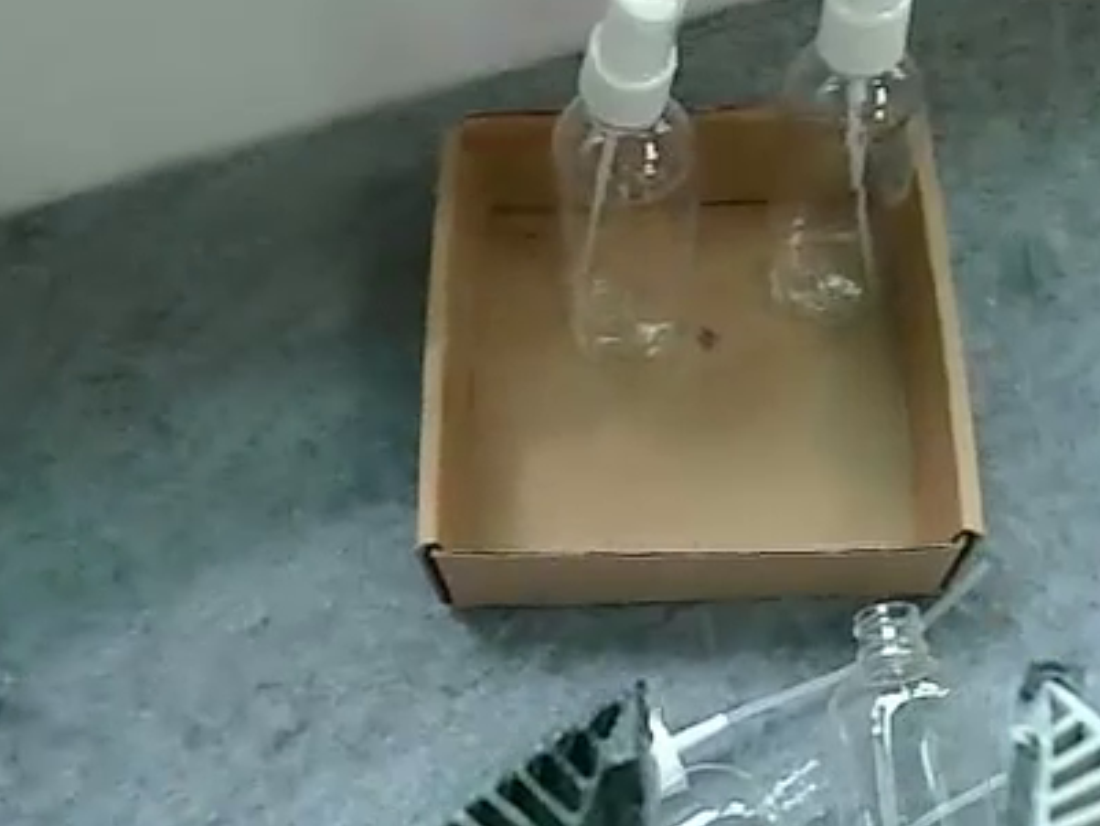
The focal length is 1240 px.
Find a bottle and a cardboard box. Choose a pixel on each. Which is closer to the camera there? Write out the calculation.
Bottle: at (624, 135), depth ≈ 32.3 cm
Cardboard box: at (788, 462), depth ≈ 39.2 cm
Depths: 32.3 < 39.2
Answer: bottle
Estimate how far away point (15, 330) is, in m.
0.414
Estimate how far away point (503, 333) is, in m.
0.409
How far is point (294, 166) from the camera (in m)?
0.444
